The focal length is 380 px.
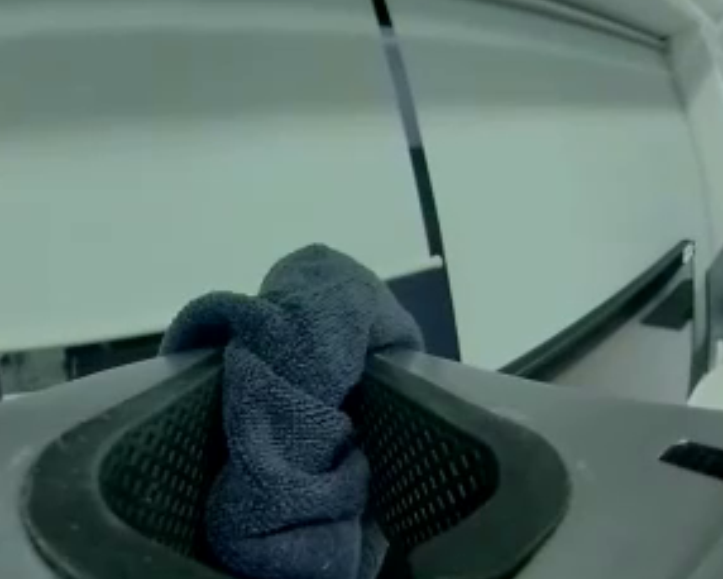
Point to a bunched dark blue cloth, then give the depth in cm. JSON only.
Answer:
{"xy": [299, 453], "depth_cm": 10.8}

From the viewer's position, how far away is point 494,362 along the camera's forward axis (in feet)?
2.602

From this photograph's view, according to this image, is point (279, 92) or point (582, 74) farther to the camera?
point (582, 74)

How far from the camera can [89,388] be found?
0.081m

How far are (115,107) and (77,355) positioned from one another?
1.105ft

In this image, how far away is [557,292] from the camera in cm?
89.4

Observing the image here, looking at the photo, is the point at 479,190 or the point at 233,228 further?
the point at 479,190

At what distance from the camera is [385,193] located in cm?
63.2

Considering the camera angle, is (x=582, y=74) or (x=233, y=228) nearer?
(x=233, y=228)

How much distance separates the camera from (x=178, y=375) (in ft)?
0.304

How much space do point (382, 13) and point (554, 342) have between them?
0.805m

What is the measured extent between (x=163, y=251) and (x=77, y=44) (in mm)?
327

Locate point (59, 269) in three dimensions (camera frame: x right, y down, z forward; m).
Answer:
(-0.373, -0.002, 0.396)

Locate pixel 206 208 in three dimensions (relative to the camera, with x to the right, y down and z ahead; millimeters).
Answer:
(-210, -103, 484)

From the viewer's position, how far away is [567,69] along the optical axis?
0.937m

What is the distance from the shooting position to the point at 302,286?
0.375 ft

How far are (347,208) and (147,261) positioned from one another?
12.19 inches

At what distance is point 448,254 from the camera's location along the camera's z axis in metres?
0.711
